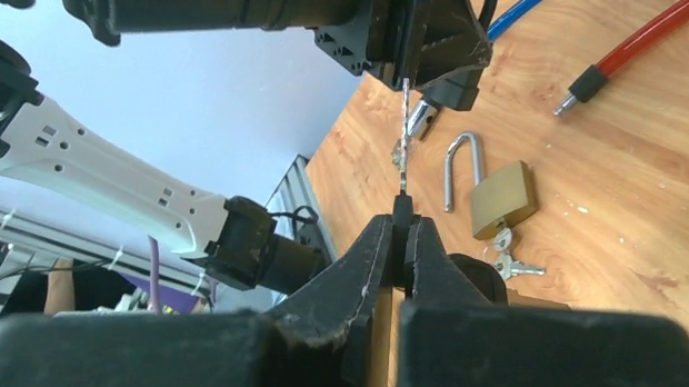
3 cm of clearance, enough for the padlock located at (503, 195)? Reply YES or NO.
NO
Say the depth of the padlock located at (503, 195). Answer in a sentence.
The photo places the padlock located at (503, 195) at a depth of 36.7 cm.
